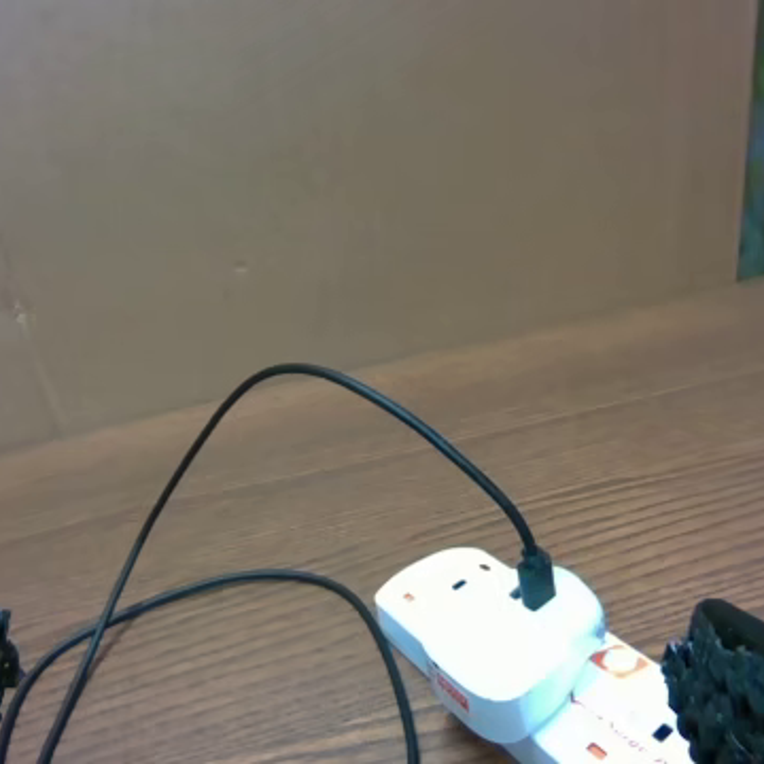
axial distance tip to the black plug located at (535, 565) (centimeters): 13.7
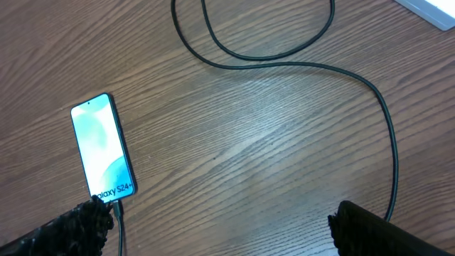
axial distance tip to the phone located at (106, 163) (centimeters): 21.1
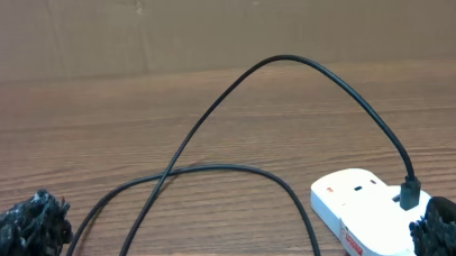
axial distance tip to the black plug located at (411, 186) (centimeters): 12.5
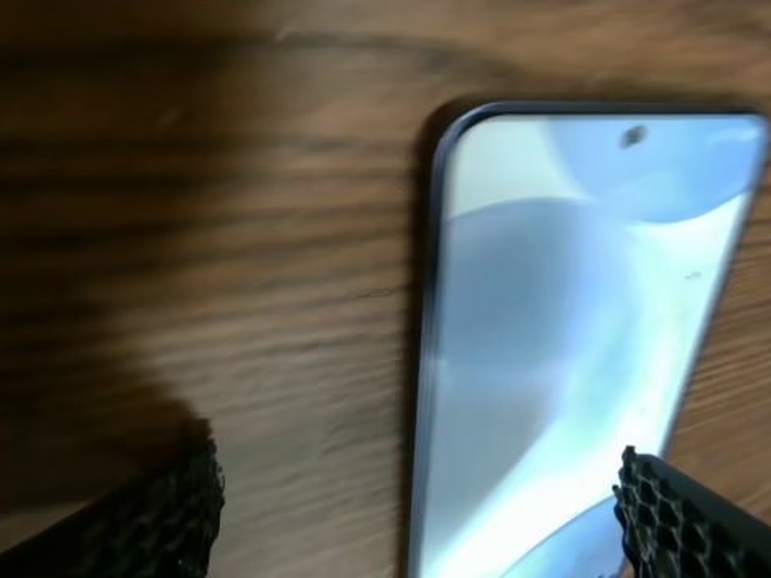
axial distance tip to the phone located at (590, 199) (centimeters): 2.4
